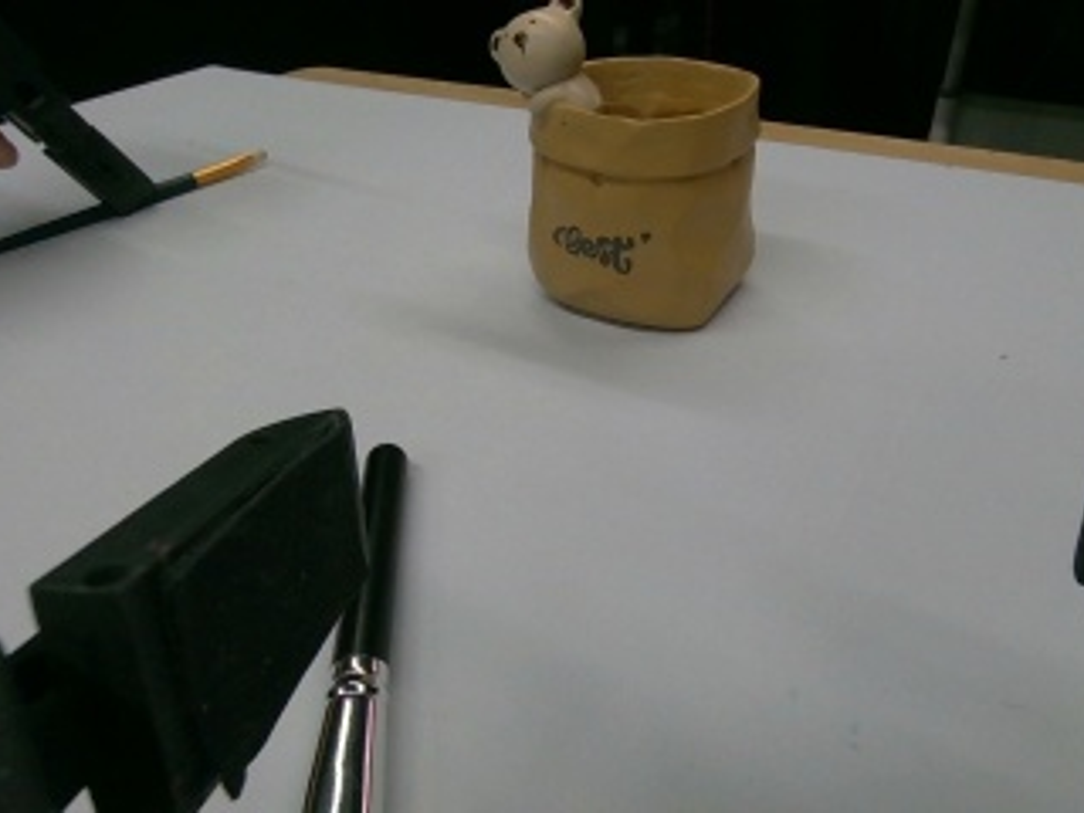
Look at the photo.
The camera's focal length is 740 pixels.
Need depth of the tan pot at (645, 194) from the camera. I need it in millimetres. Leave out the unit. 236
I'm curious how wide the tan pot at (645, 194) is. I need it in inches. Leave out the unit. 3.0
